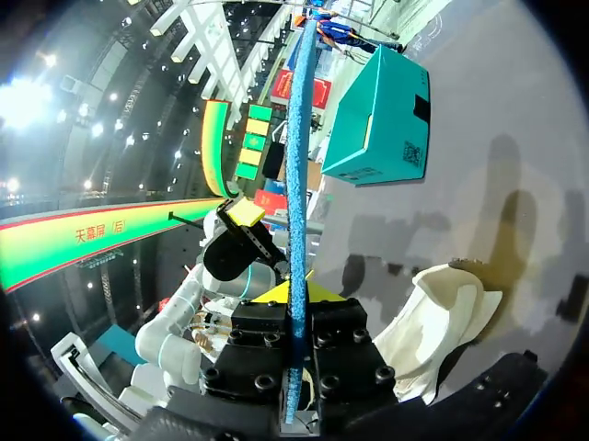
Range to the point at (x=361, y=297)? [mm] Roughly is fine. Answer in a sentence. -> The picture puts the point at (x=361, y=297) at a depth of 440 mm.
Range to the point at (x=170, y=119)? [mm] Roughly is fine. Answer in a sentence. -> The picture puts the point at (x=170, y=119) at a depth of 4932 mm.
Range to the point at (x=369, y=135)? [mm] Roughly is fine. Answer in a sentence. -> The picture puts the point at (x=369, y=135) at a depth of 304 mm.
Range to the point at (x=353, y=292)? [mm] Roughly is fine. Answer in a sentence. -> The picture puts the point at (x=353, y=292) at a depth of 489 mm.
Range to the point at (x=165, y=188)? [mm] Roughly is fine. Answer in a sentence. -> The picture puts the point at (x=165, y=188) at a depth of 5734 mm.
